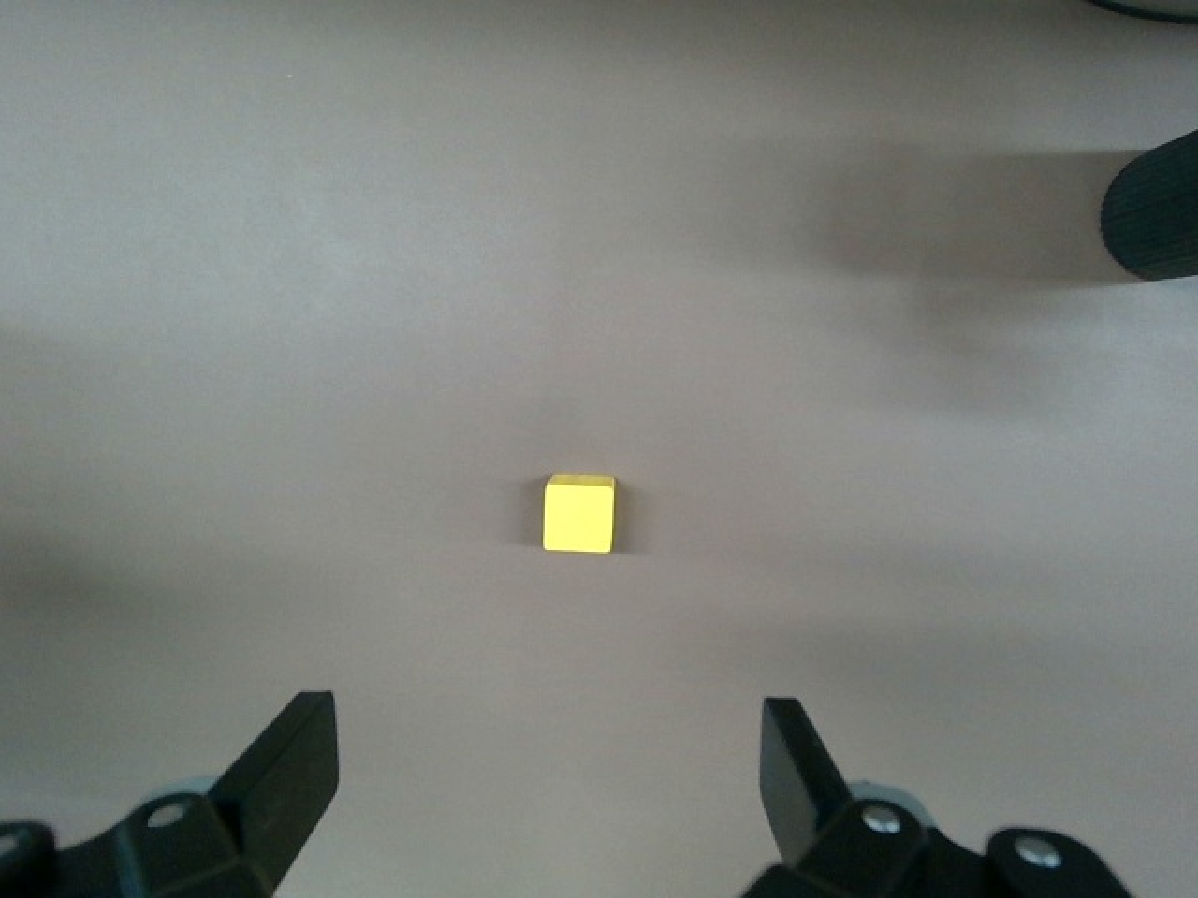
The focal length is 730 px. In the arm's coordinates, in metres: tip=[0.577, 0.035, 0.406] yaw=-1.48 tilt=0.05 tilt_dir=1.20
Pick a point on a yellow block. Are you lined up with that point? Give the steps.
Yellow block: pixel (581, 500)
Spot straight below the gripper: (608, 487)
Offset right in the picture ≈ -0.019 m
Offset up in the picture ≈ -0.008 m
Picture right, in the arm's axes = (cos(yaw), sin(yaw)) = (cos(-1.48), sin(-1.48)) = (0.091, -0.996)
Picture up, in the arm's axes = (-sin(yaw), cos(yaw)) = (0.996, 0.091)
Move = offset right · picture right + offset up · picture up = -0.019 · (0.091, -0.996) + (-0.008) · (0.996, 0.091) = (-0.010, 0.018) m
Target = tip + move = (0.577, 0.035) + (-0.010, 0.018) = (0.567, 0.053) m
Distance to move = √((-0.010)² + 0.018²) = 0.021 m
Lined up (within 0.02 m)? 0.021 ≥ 0.02, so no
